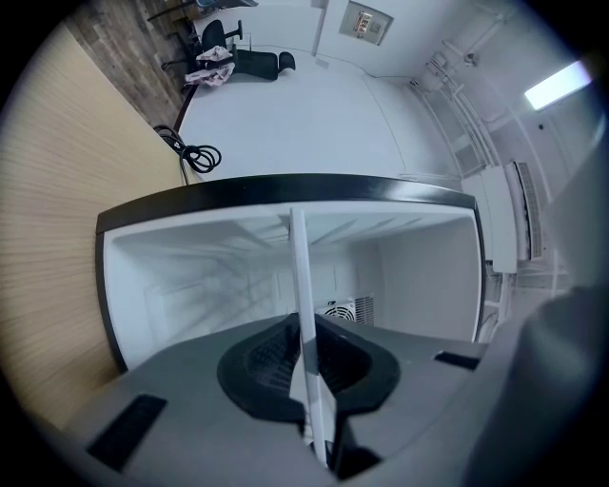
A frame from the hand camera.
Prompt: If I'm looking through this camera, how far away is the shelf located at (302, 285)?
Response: 8.8 centimetres

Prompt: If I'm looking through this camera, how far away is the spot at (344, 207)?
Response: 9.2 centimetres

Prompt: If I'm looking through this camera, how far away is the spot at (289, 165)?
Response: 95.0 centimetres

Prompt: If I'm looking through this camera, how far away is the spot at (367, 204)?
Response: 9.5 centimetres

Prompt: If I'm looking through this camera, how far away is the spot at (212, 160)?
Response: 30.2 centimetres

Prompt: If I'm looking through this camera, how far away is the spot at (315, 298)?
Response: 28.9 centimetres

